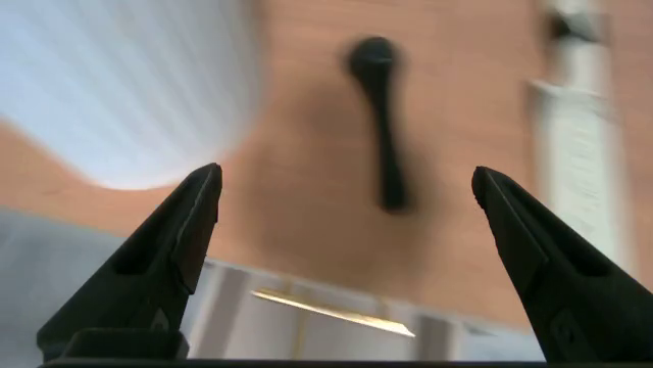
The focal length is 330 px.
Between the point at (454, 63) and the point at (227, 241), which is at greater depth?

The point at (454, 63)

For this image, determine the depth of the knife located at (582, 133). Give it in millimeters.

265 mm

How far is the spoon located at (378, 112) from where the picture was taken in millimeters?

284 mm

